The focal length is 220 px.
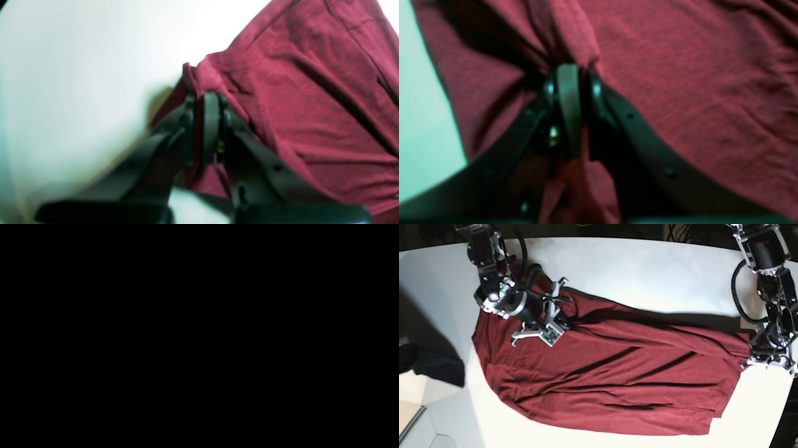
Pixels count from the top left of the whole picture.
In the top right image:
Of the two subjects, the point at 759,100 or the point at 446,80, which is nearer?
the point at 446,80

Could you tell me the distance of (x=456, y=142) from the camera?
0.126 metres

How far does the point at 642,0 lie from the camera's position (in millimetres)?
162

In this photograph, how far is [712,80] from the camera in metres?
0.164

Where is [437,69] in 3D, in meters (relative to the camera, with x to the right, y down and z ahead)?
(-0.097, -0.025, 0.125)

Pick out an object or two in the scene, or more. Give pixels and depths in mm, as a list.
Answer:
- t-shirt [686, 75]: 160 mm

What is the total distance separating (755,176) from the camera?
16.3cm

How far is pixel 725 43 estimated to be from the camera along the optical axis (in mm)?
171

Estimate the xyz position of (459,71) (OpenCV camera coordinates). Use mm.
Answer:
(-83, -24, 126)

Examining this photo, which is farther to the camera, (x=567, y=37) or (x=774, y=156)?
(x=774, y=156)

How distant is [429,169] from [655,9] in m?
0.180

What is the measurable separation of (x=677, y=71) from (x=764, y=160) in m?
0.085

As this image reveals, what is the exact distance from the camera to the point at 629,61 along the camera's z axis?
0.153 metres

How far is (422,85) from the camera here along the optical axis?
125mm

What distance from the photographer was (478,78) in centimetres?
12.6

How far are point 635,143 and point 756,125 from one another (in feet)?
0.454

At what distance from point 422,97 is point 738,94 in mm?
210

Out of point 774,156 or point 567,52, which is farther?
point 774,156
